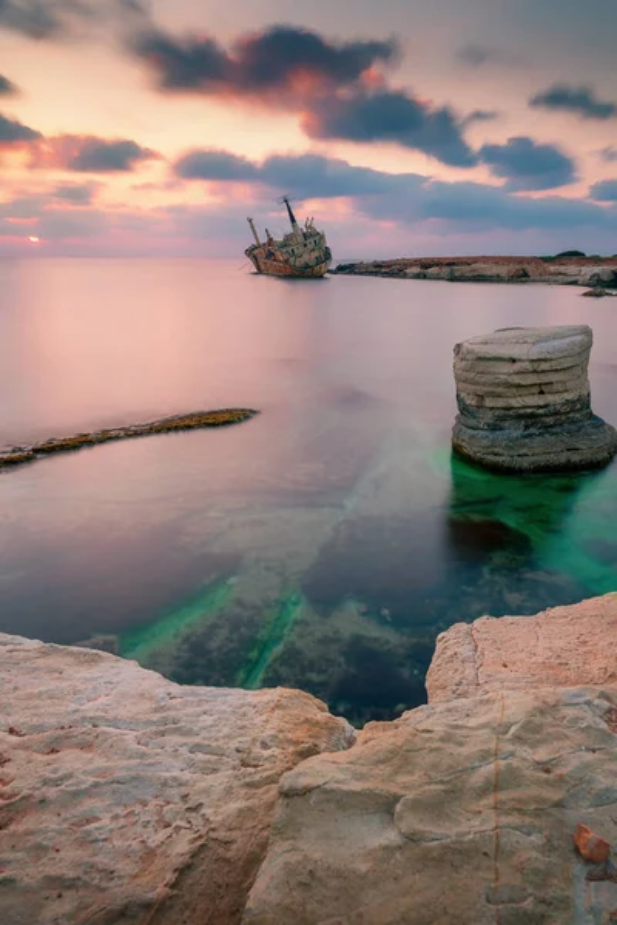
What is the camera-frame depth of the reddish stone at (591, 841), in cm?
364.1
